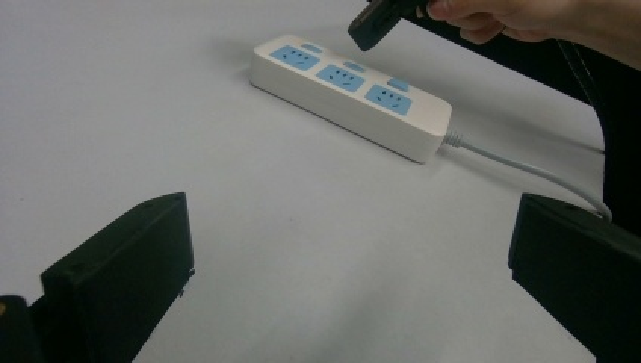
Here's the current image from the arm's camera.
[INFO] distance camera to the point at (534, 245): 80 mm
[INFO] depth at the point at (284, 330): 141 mm
[INFO] the point at (496, 341) or the point at (387, 221) farther away: the point at (387, 221)
[INFO] viewer distance to the point at (611, 238): 65 mm
[INFO] camera range to the point at (238, 179): 197 mm
[INFO] the point at (483, 15) depth from viewpoint: 281 mm
[INFO] the point at (387, 221)–the point at (534, 245) distance: 125 mm
